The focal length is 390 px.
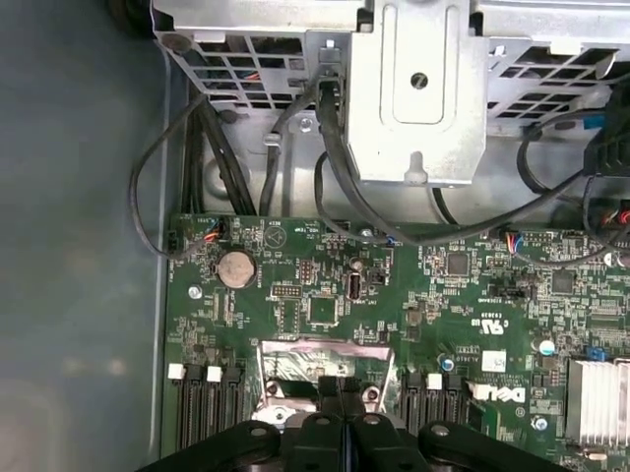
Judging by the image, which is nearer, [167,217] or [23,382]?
[23,382]

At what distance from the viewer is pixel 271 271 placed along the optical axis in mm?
219

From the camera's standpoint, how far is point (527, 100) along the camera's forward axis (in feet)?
0.637

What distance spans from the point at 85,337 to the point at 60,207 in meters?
0.052

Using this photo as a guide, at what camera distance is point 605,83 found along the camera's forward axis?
16.9 centimetres

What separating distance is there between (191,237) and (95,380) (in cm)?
8.8

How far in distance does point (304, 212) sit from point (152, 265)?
3.52 inches

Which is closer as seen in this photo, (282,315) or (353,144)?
(353,144)

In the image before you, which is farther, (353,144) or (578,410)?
(578,410)

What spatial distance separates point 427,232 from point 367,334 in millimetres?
66

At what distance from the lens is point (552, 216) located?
22.6 cm

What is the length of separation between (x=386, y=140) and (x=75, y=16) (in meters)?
0.116

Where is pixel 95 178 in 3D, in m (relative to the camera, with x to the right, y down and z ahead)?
(-0.085, -0.024, 0.152)

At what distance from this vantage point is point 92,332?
6.05 inches

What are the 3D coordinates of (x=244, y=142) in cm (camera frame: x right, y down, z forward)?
(-4.1, -6.0, 23.7)

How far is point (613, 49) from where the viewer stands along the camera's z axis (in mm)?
143

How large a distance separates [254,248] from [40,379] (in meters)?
0.117

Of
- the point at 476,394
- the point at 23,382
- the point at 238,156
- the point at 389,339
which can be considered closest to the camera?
the point at 23,382

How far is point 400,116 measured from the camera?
5.34 inches

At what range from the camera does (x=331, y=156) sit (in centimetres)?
15.0

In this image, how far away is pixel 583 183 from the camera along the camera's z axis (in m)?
0.214

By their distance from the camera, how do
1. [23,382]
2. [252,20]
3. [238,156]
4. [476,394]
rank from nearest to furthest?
[23,382] < [252,20] < [476,394] < [238,156]

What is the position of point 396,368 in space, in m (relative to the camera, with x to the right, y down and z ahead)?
(0.046, 0.070, 0.213)
